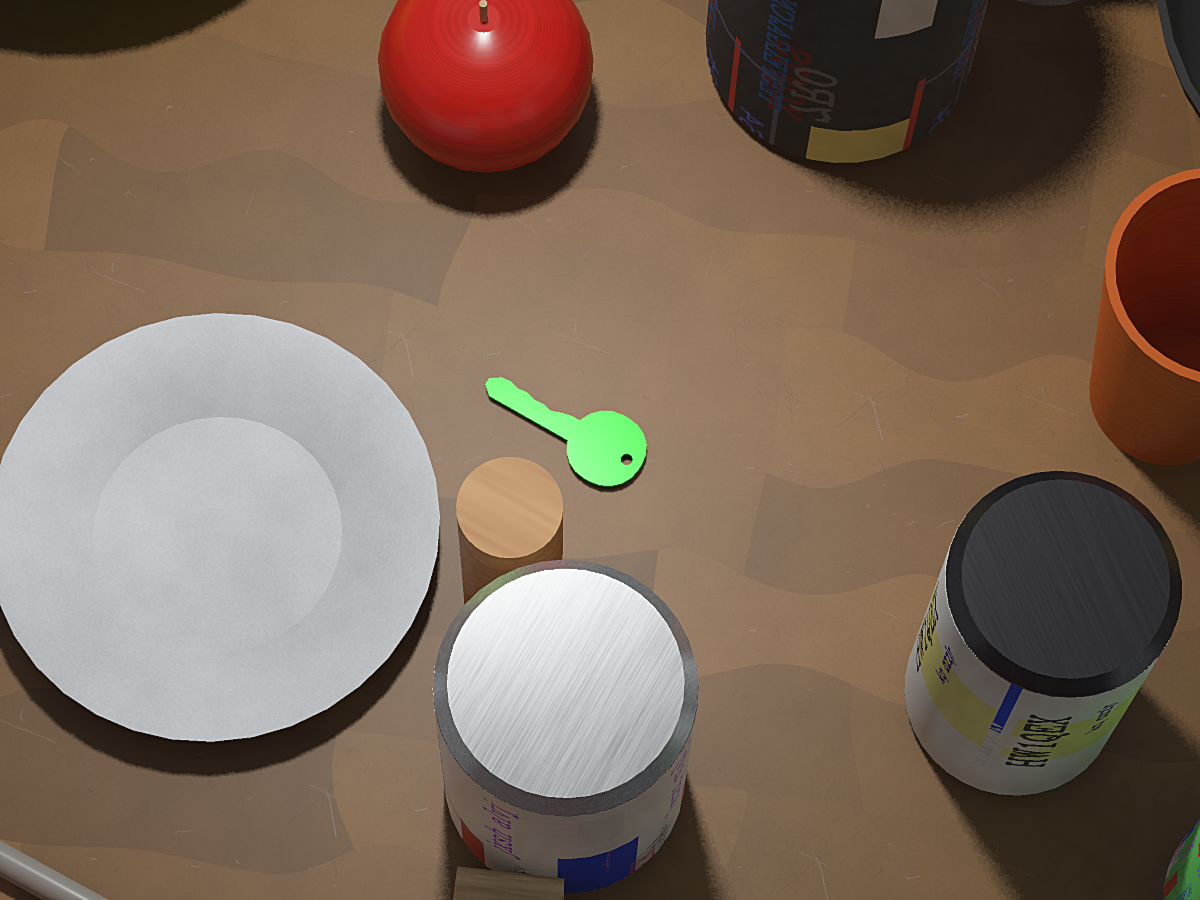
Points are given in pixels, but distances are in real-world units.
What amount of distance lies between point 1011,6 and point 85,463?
1.133 feet

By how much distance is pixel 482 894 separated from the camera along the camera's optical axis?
97.3 centimetres

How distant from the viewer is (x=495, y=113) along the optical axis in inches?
40.82

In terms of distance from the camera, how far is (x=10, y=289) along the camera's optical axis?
107.1 cm

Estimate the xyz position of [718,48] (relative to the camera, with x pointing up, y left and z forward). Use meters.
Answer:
(0.130, -0.038, 1.070)

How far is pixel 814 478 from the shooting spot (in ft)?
3.454

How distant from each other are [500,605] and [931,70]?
0.782ft

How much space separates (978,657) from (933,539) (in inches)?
5.47

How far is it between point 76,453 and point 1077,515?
1.059ft

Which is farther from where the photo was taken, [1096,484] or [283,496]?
[283,496]

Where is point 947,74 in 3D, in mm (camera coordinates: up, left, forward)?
(120, -111, 1050)

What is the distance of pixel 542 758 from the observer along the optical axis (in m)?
0.907

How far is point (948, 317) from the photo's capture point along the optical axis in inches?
42.22

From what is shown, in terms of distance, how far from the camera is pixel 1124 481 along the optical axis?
1054 millimetres

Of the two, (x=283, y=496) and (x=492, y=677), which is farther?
(x=283, y=496)

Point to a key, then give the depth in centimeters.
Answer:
(583, 437), 105.3 centimeters

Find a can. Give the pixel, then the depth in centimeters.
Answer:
(1040, 631), 90.9 centimeters

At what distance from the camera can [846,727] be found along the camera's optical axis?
40.36 inches
